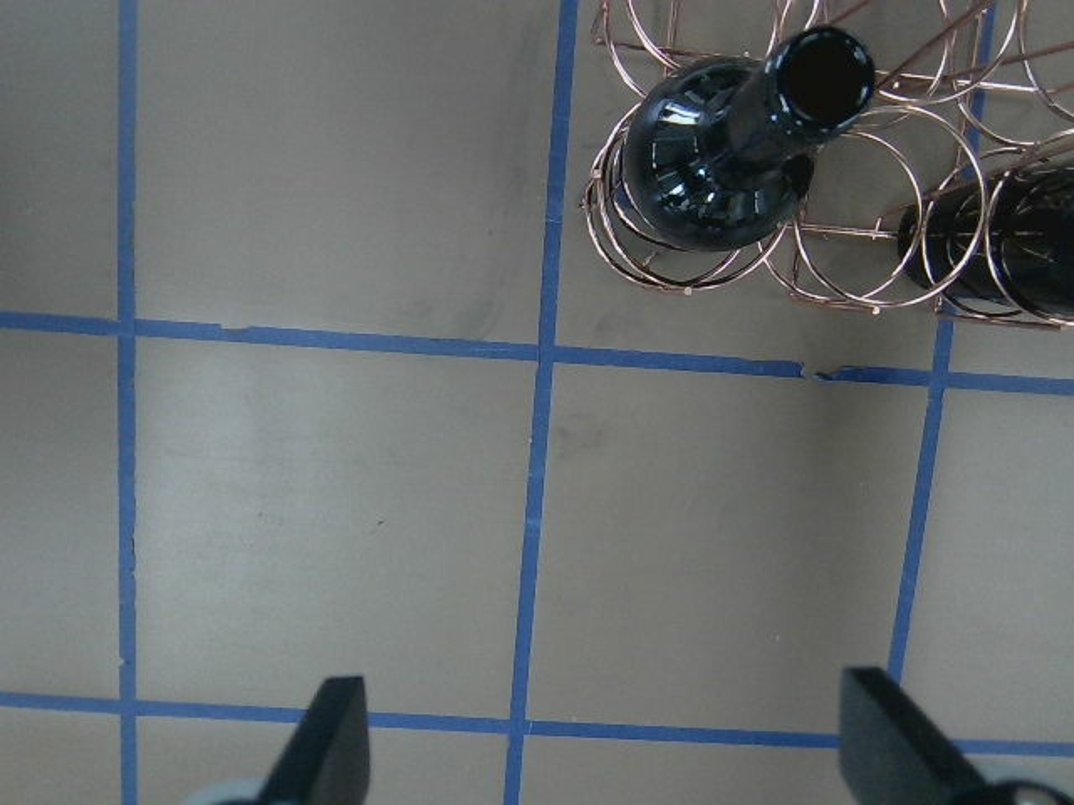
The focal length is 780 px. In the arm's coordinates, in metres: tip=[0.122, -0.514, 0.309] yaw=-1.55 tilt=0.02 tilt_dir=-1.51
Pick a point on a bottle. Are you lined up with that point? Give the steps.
Bottle: pixel (725, 135)
Going straight down, the gripper lands at: (553, 452)
Offset right in the image ≈ 0.050 m
Offset up in the image ≈ 0.135 m
Image right, in the arm's axes = (cos(yaw), sin(yaw)) = (cos(-1.55), sin(-1.55)) = (0.021, -1.000)
Image up, in the arm's axes = (-sin(yaw), cos(yaw)) = (1.000, 0.021)
Move = offset right · image right + offset up · image up = 0.050 · (0.021, -1.000) + 0.135 · (1.000, 0.021) = (0.136, -0.047) m
New position = tip + move = (0.122, -0.514) + (0.136, -0.047) = (0.258, -0.561) m
Distance to move = √(0.136² + (-0.047)²) = 0.144 m
Lined up (within 0.02 m)? 0.144 ≥ 0.02, so no
